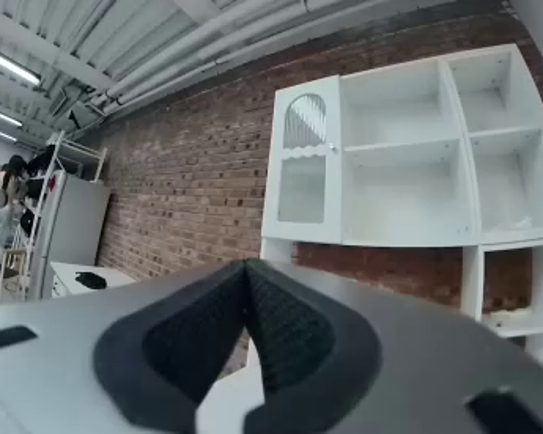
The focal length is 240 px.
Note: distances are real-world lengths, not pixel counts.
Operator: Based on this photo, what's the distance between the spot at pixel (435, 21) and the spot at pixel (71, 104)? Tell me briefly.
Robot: Looks like 167.3 in.
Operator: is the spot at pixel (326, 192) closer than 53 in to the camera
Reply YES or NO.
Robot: YES
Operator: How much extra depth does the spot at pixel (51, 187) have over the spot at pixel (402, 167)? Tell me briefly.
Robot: by 37.4 in
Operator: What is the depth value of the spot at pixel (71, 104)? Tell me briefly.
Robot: Somewhere near 98.4 in.
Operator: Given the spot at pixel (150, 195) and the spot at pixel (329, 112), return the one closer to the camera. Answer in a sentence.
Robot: The spot at pixel (329, 112) is nearer.
